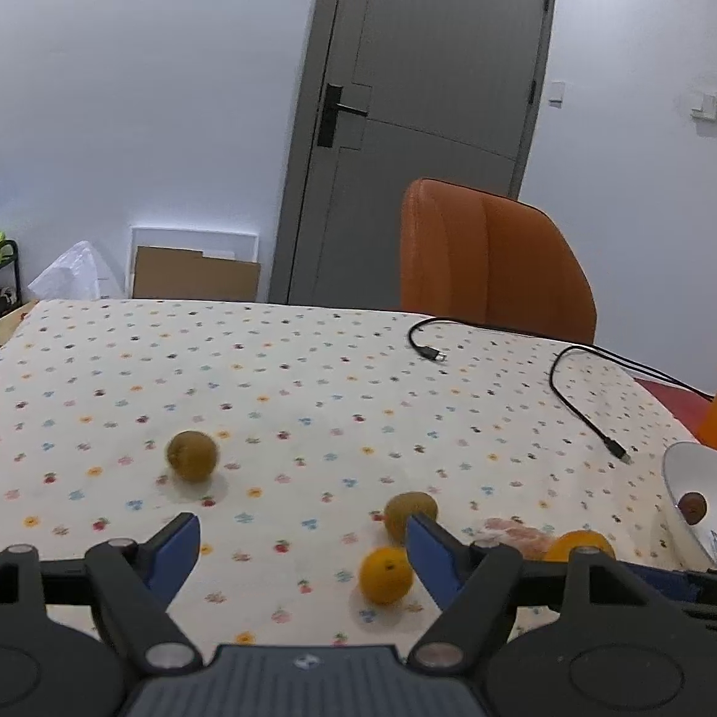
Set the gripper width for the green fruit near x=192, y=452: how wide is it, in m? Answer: 0.027 m.
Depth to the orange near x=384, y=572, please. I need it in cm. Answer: 18.4 cm.
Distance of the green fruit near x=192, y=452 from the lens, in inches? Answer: 9.0 in.
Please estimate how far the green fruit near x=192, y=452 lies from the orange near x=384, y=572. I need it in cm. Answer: 11.2 cm.
